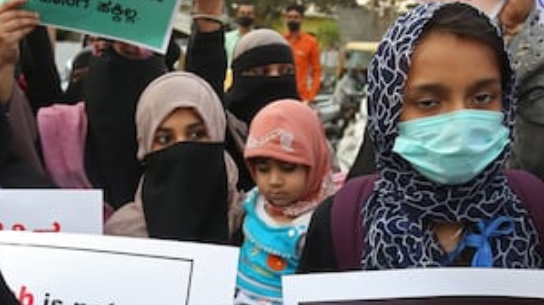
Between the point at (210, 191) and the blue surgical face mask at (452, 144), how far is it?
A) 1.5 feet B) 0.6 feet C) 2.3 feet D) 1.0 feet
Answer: C
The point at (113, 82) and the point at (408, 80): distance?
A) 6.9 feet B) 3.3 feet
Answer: B
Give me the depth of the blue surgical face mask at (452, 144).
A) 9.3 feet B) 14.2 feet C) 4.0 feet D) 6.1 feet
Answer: C
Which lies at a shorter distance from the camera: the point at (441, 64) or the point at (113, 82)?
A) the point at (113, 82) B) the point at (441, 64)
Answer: B
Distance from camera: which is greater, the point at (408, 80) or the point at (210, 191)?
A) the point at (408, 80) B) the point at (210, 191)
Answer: B
